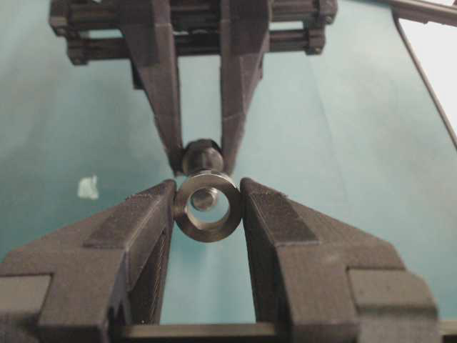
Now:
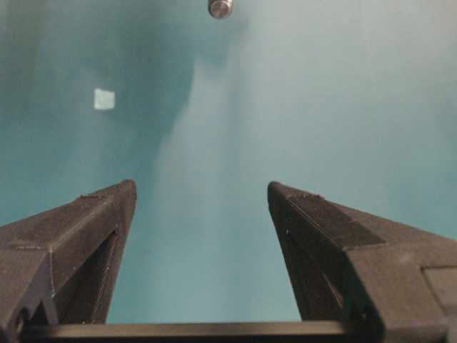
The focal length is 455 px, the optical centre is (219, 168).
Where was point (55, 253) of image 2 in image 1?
on the gripper
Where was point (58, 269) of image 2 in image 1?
on the gripper
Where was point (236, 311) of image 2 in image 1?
out of view
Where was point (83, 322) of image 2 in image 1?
on the gripper
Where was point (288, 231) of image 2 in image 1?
on the gripper
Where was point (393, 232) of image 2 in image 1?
on the gripper
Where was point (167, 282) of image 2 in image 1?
out of view
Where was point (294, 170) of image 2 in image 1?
out of view
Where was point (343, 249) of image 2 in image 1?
on the gripper
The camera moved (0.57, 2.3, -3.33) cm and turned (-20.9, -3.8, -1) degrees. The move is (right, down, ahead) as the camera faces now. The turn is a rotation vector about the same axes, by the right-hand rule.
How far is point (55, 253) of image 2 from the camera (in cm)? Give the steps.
In image 1: it moves with the camera, so can't triangulate
Depth by eye ≈ 9.2 cm
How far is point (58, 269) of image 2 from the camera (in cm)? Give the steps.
In image 1: it moves with the camera, so can't triangulate
Depth by eye ≈ 9.3 cm
